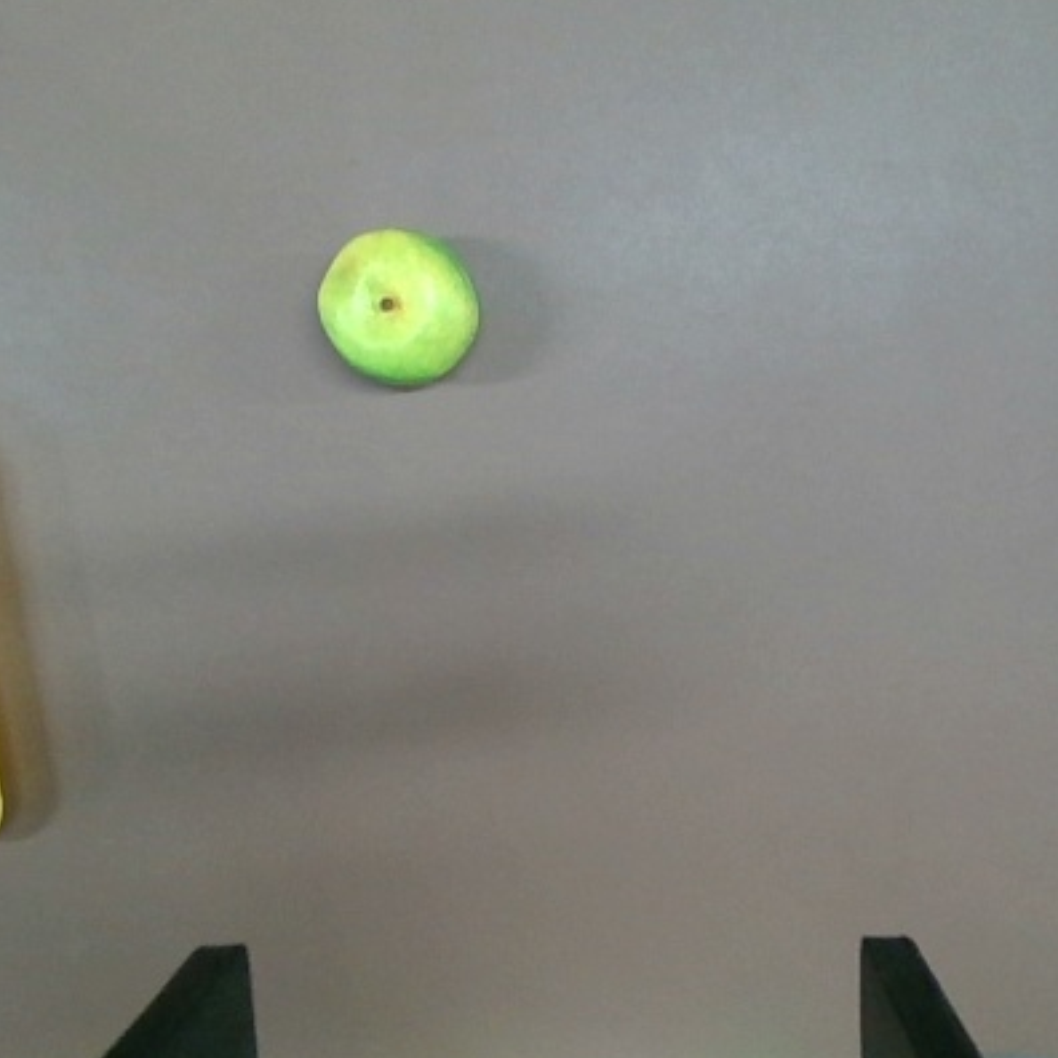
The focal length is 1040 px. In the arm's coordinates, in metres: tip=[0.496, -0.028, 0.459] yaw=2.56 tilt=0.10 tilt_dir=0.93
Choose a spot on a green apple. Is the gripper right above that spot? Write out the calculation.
Green apple: at (396, 297)
Spot straight below the gripper: (604, 517)
Offset right in the picture ≈ -0.101 m
Offset up in the picture ≈ 0.125 m
Picture right, in the arm's axes = (cos(yaw), sin(yaw)) = (cos(2.56), sin(2.56)) = (-0.836, 0.549)
Picture up, in the arm's axes = (-sin(yaw), cos(yaw)) = (-0.549, -0.836)
Move = offset right × picture right + offset up × picture up = -0.101 × (-0.836, 0.549) + 0.125 × (-0.549, -0.836) = (0.016, -0.160) m
Goal = tip + move = (0.496, -0.028) + (0.016, -0.160) = (0.512, -0.188) m
Distance to move = √(0.016² + (-0.160)²) = 0.161 m
Lined up (within 0.02 m)? 0.161 ≥ 0.02, so no
